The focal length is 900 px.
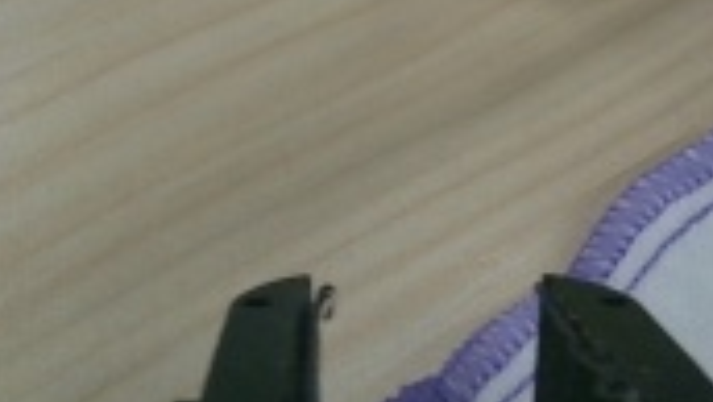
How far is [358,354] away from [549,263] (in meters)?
0.038

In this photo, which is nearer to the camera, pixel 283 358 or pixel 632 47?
pixel 283 358

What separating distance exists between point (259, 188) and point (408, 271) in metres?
0.031

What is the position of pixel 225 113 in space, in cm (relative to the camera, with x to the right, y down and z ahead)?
(-2.4, -1.6, 16.9)

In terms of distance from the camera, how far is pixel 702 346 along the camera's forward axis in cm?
14.4

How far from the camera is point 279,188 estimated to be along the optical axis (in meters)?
0.159

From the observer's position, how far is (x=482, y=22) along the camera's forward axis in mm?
190

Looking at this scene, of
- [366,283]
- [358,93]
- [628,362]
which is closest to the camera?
[628,362]

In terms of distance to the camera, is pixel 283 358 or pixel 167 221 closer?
pixel 283 358

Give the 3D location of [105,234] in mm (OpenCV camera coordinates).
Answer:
(-42, 6, 150)

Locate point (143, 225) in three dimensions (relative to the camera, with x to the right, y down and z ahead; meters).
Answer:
(-0.036, 0.004, 0.152)

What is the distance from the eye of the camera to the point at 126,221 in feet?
0.500

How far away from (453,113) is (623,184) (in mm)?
34

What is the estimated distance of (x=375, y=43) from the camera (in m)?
0.184

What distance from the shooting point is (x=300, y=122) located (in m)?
0.170

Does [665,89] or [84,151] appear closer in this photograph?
[84,151]

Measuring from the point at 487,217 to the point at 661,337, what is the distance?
2.93 inches

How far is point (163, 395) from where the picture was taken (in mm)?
133

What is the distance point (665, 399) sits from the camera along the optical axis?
7.4cm

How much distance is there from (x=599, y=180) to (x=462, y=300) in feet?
0.126

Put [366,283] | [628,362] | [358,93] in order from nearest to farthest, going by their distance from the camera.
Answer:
[628,362]
[366,283]
[358,93]

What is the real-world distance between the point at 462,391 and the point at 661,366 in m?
0.055

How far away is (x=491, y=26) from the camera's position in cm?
19.0
